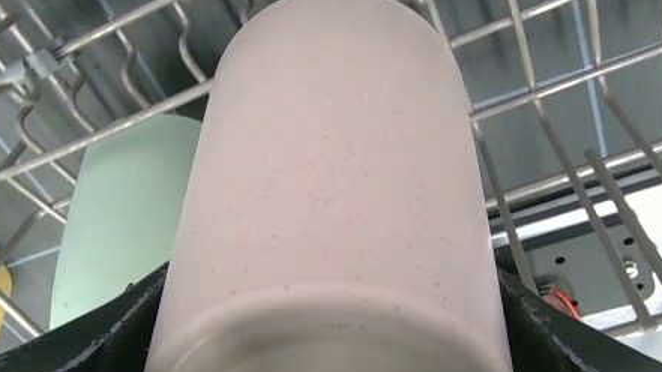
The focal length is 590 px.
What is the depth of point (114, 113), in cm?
31.8
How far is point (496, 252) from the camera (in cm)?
35.4
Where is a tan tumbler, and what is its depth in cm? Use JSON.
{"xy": [337, 216], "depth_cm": 9.6}
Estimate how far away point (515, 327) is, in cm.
11.2
